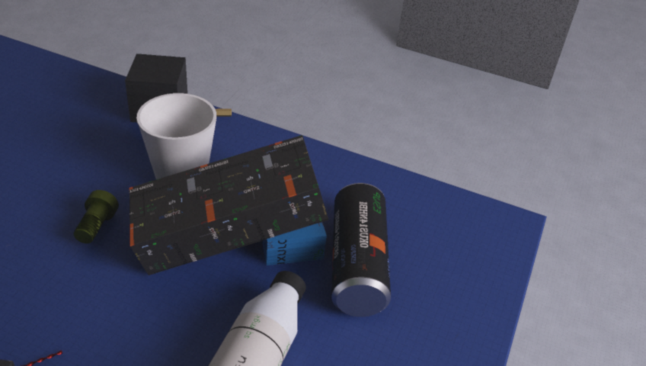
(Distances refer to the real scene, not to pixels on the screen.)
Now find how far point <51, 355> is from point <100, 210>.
~15.5 cm.
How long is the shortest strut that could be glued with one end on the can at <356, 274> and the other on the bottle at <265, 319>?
~2.4 cm.
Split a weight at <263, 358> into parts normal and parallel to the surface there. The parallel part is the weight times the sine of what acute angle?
~39°.
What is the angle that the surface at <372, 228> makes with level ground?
~18°.
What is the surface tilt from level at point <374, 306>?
~90°.
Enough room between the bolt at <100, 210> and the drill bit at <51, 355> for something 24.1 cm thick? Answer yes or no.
No.
